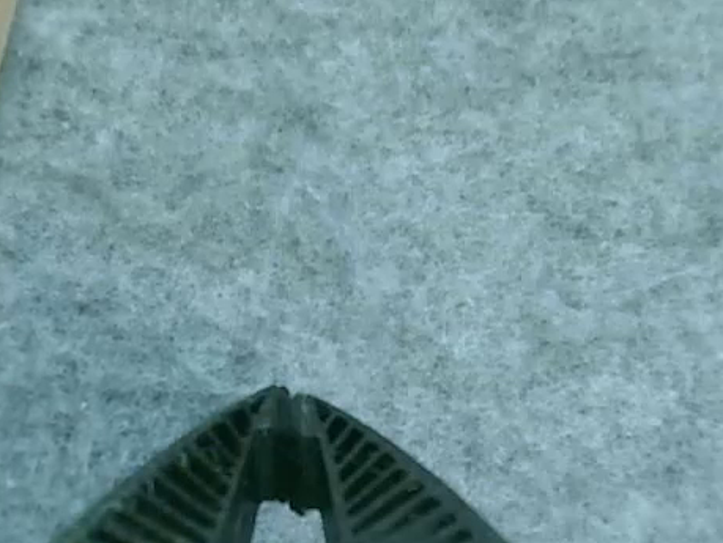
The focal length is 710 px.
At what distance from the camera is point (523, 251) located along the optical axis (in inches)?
6.24

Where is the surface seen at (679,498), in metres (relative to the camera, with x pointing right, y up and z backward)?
(0.064, -0.045, -0.145)

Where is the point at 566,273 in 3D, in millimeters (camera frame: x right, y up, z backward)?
(45, 0, -158)

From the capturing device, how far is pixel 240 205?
15.8 cm

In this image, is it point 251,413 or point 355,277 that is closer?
point 251,413

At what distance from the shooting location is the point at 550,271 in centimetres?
15.8

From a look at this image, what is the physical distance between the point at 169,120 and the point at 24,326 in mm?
56

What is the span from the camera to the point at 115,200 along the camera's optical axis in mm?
156

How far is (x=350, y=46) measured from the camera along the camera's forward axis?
0.17m

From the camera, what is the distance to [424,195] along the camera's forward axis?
6.34 inches

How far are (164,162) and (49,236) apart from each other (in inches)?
1.17

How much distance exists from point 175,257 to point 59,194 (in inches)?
1.19

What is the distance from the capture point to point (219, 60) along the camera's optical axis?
0.17 meters

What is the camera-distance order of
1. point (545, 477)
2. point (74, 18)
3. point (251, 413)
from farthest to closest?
1. point (74, 18)
2. point (545, 477)
3. point (251, 413)

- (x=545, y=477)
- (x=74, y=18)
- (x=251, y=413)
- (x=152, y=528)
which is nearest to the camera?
(x=152, y=528)

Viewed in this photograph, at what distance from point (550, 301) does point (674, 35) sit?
0.08 m

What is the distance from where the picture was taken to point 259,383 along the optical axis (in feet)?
0.48

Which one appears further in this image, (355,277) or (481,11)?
(481,11)

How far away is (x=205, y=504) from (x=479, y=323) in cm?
7.6

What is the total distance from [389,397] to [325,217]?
1.65 inches

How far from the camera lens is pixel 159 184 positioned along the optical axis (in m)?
0.16

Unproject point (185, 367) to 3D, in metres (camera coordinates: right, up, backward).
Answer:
(-0.037, -0.020, -0.146)

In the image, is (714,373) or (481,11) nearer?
(714,373)
